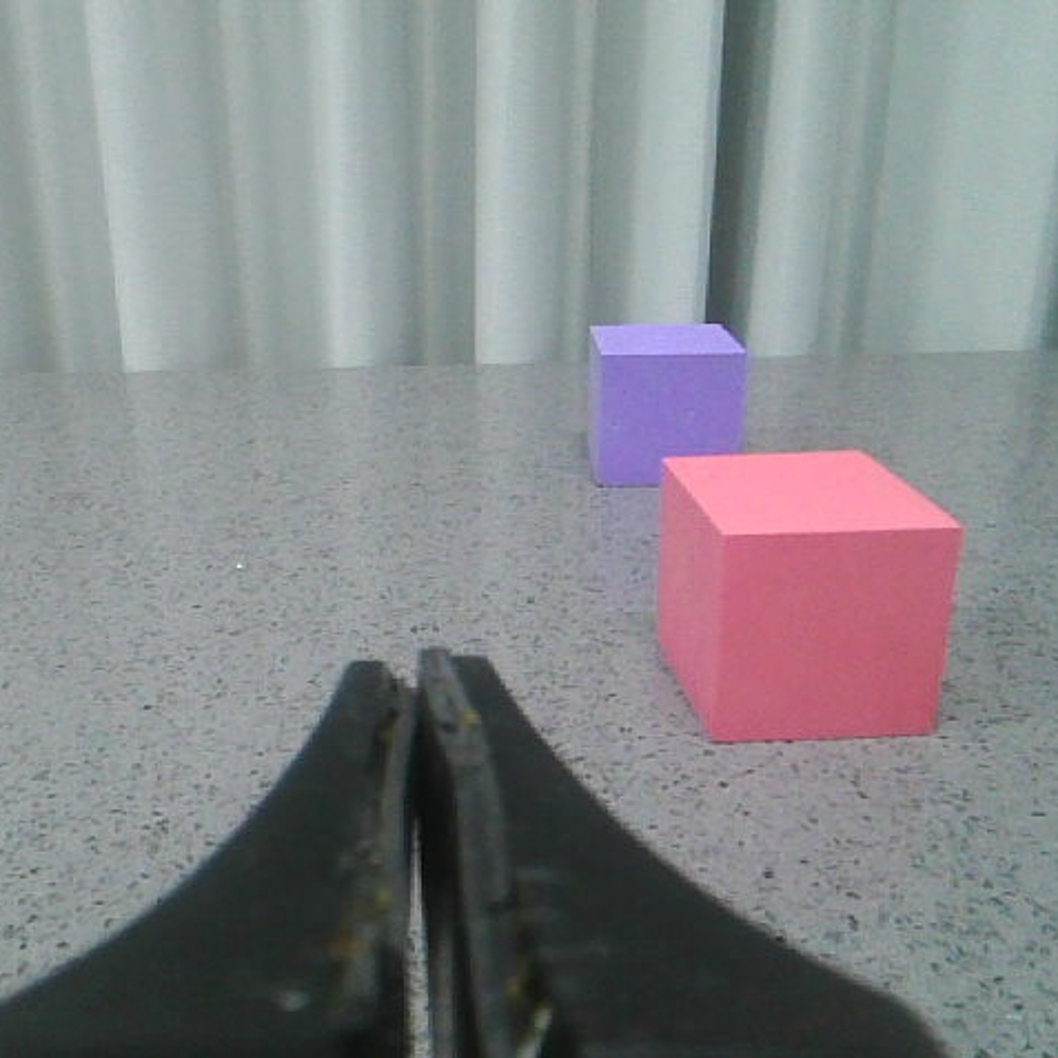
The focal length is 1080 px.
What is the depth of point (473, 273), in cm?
70.5
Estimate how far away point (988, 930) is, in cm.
22.4
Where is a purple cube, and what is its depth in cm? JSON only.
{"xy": [664, 400], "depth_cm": 46.5}
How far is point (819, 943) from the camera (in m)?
0.22
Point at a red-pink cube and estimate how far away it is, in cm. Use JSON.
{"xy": [804, 591], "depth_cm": 27.6}
